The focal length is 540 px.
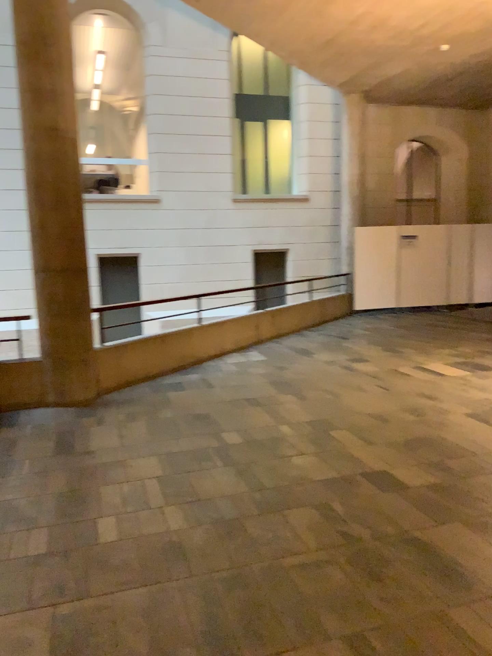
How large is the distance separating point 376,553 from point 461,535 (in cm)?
50

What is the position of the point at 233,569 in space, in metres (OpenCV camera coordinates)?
(-0.07, 1.17, 2.61)

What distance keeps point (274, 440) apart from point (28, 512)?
6.15 feet

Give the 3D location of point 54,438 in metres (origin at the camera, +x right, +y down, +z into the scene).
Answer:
(-1.61, 0.94, 4.52)

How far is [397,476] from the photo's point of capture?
11.8 feet

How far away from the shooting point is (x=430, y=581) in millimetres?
2475

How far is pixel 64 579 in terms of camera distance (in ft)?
8.44

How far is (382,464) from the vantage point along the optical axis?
3.80 m

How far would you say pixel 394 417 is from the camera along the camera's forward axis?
474 cm

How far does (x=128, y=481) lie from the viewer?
362 centimetres

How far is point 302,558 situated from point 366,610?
448mm

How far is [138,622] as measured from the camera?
225cm

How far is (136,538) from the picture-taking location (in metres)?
2.91

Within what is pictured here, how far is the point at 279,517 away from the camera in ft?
10.1

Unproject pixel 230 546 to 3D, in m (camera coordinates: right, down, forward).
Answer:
(-0.09, 1.14, 2.81)
